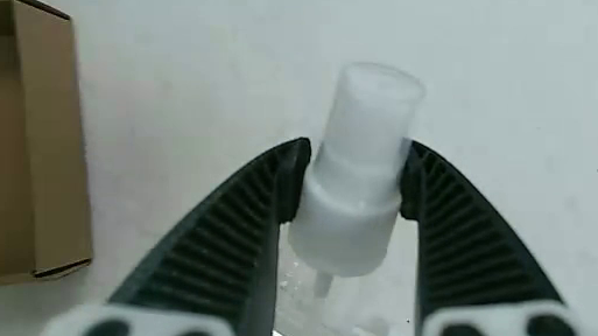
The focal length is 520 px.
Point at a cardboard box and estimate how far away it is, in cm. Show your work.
Pixel: (33, 135)
Opposite edges: (39, 2), (39, 278)
Apparent size = 278 - 2 = 276 px
Physical size ≈ 15.6 cm
Distance from the camera = focal length · physical size / apparent size = 520 · 15.6 / 276 = 29.4 cm
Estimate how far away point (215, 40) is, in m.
0.325
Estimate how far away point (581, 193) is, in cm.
29.9
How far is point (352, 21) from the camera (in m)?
0.320
